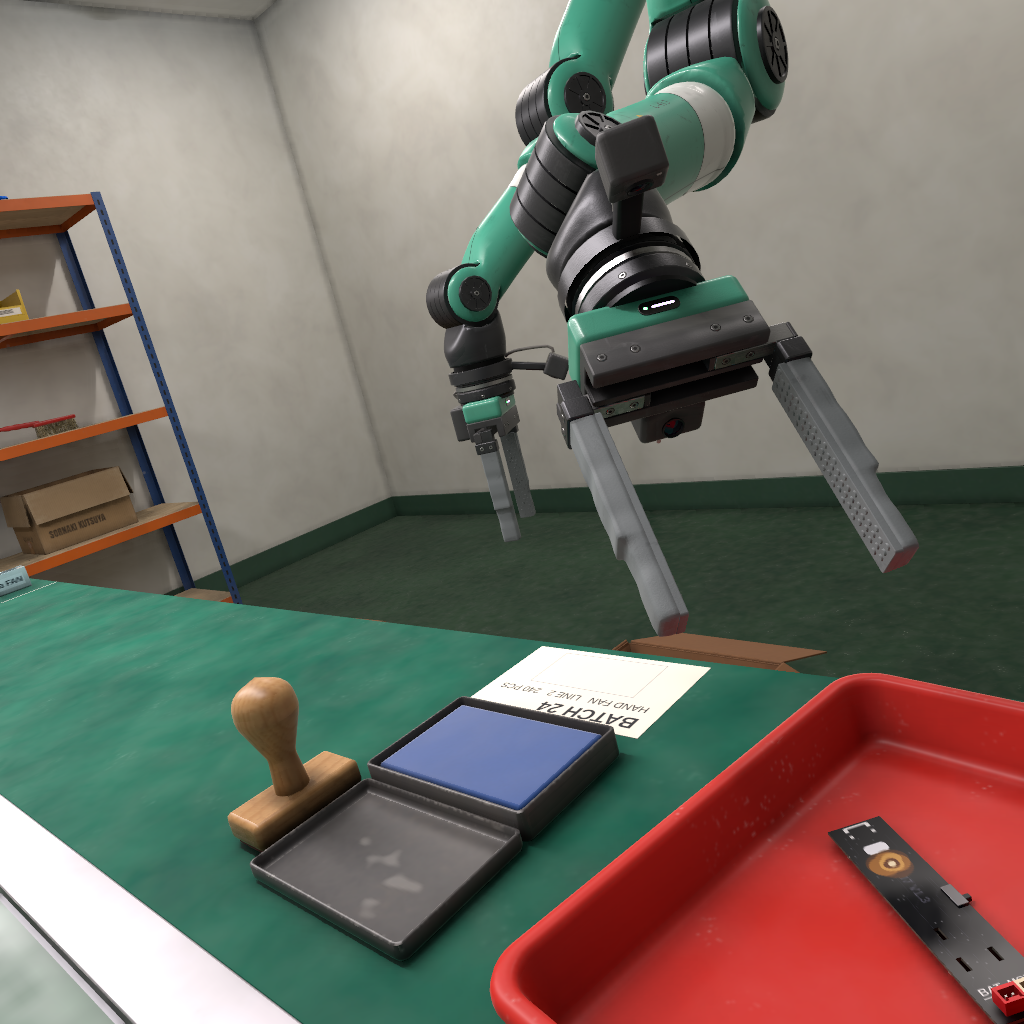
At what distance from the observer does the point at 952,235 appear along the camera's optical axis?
250.6 cm

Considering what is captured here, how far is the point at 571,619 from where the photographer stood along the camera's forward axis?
2.609 metres

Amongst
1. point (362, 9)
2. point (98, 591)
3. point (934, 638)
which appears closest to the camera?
point (98, 591)

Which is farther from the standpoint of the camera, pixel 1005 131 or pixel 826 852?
pixel 1005 131

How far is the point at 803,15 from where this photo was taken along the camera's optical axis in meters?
2.570

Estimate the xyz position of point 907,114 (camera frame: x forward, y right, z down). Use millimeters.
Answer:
(2477, 1192, -1198)

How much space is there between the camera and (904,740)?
1.139ft

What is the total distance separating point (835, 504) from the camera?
9.939 ft

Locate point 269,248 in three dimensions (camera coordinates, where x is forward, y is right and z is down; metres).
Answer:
(4.266, -1.259, -1.368)

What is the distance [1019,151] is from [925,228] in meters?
0.304

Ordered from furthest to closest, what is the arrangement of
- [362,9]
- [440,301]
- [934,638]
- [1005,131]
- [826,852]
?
1. [362,9]
2. [1005,131]
3. [934,638]
4. [440,301]
5. [826,852]

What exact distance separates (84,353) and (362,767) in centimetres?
372.5

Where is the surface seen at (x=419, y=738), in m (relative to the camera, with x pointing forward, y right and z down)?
(0.437, -0.049, 0.120)

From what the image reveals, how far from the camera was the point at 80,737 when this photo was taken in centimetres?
59.8

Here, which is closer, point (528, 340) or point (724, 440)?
point (724, 440)

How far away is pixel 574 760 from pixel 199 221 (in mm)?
4220

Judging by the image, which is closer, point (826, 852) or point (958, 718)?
point (826, 852)

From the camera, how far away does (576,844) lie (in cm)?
34.3

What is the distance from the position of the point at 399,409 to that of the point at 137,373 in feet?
4.348

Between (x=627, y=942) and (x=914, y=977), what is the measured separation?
0.087m

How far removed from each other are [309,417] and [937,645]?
336.5 centimetres

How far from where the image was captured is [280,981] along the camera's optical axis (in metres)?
0.308

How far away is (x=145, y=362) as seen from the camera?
3797 millimetres
